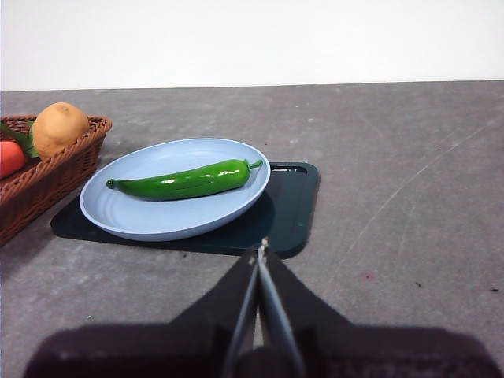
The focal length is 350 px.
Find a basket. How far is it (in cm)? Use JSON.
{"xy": [32, 189], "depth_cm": 35.8}
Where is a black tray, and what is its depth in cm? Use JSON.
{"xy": [279, 216], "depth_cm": 35.4}
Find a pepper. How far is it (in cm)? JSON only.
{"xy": [228, 175], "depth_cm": 37.9}
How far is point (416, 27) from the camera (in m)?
0.635
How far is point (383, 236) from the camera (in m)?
0.322
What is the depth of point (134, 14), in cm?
70.8
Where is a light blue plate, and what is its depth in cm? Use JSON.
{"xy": [128, 216], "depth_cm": 36.6}
